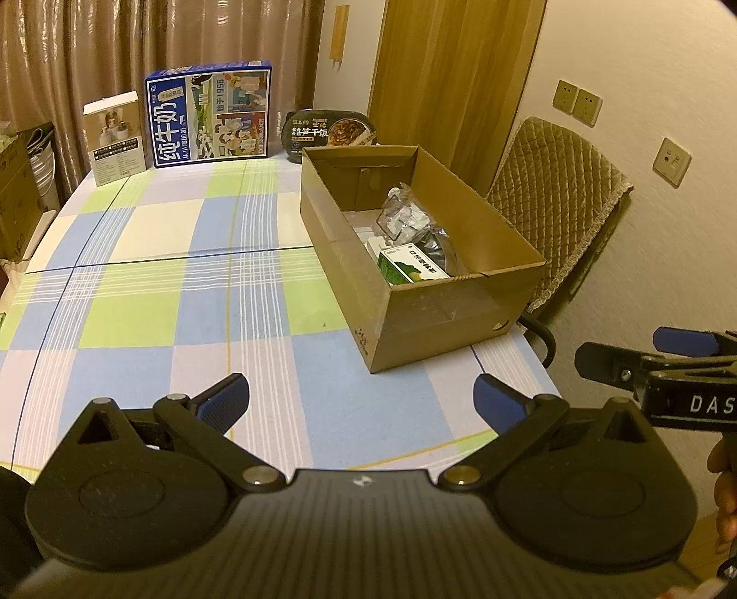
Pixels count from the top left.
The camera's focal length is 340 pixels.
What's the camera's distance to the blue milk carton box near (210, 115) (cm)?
62.4 centimetres from the camera.
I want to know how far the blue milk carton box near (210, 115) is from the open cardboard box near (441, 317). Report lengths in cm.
~64.2 centimetres
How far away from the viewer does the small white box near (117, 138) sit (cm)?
Approximately 55.2 centimetres.
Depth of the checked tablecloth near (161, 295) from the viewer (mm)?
I'd estimate 418 millimetres.
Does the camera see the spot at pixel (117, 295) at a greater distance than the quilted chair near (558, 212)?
No
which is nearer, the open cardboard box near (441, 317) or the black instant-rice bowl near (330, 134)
I'd say the open cardboard box.
